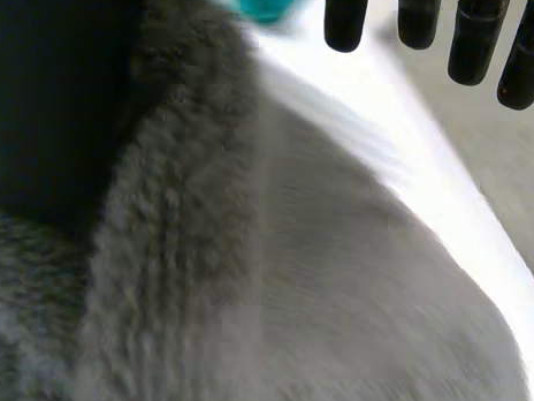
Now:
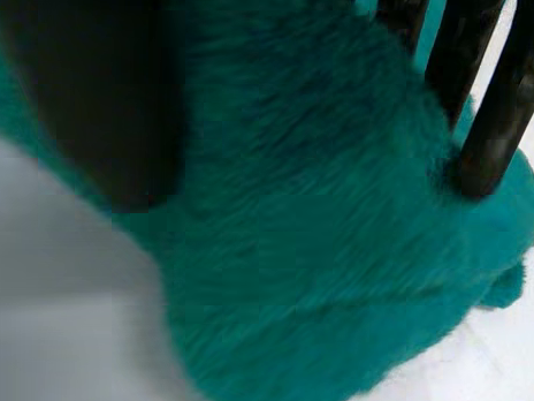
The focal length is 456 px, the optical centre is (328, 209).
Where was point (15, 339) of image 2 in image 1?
out of view
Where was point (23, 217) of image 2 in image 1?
out of view
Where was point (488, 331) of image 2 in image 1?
out of view
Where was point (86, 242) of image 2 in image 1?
out of view
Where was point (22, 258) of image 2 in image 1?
out of view
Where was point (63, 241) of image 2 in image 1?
out of view
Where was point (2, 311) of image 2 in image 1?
out of view
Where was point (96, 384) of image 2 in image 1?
out of view
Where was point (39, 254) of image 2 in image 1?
out of view
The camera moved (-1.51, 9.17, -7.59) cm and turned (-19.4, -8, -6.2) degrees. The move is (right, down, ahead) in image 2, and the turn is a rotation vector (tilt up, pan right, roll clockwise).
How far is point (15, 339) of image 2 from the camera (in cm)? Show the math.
In image 1: out of view, so can't triangulate
Depth by eye ≈ 12.3 cm
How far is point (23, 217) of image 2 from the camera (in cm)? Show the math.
In image 1: out of view, so can't triangulate
Depth by eye ≈ 13.4 cm
